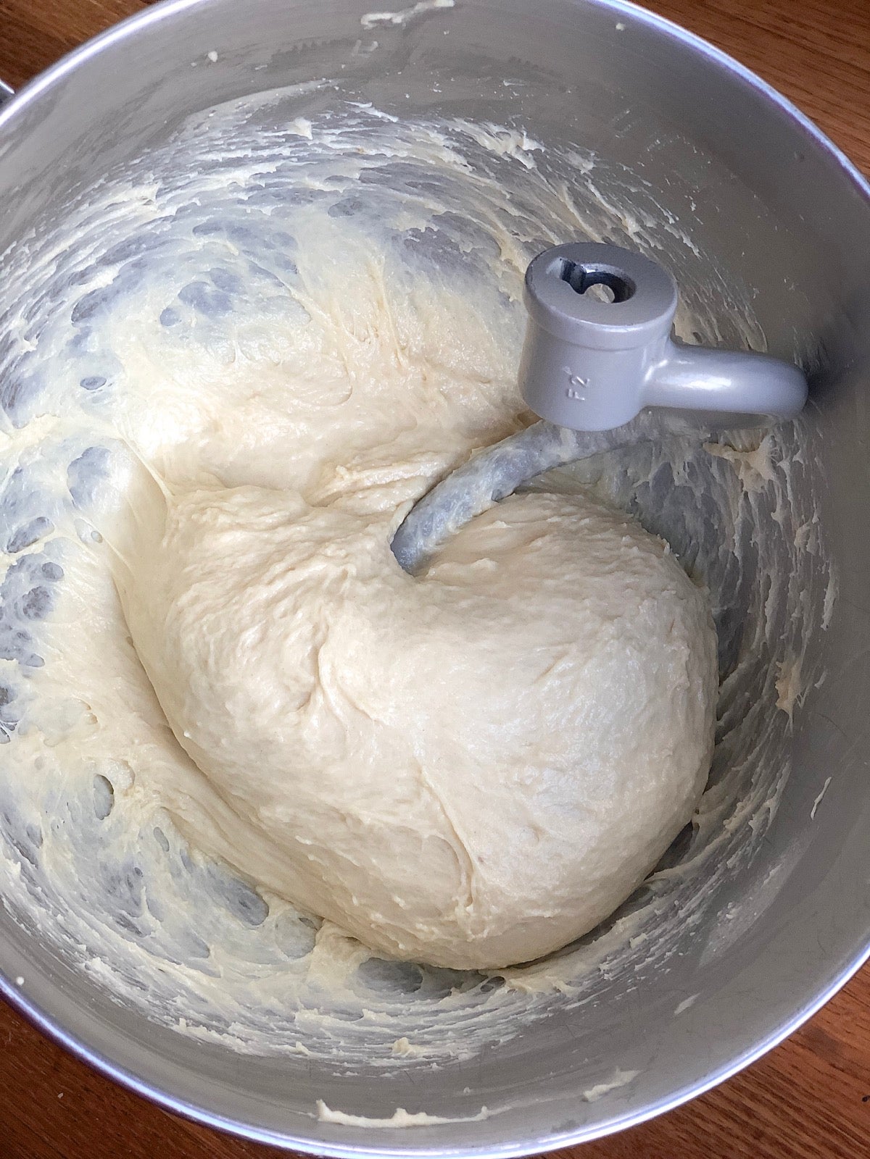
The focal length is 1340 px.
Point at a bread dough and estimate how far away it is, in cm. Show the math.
Pixel: (388, 670)
Opposite edges: (238, 322), (574, 936)
Size in pixels = √((574 - 238)² + (936 - 322)²) = 700 px
Physical size ≈ 18.5 cm
Depth = focal length · physical size / size in pixels = 1340 · 18.5 / 700 = 35.4 cm
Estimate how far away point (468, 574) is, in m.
0.37
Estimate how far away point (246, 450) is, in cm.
39.7
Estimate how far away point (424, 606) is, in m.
0.36
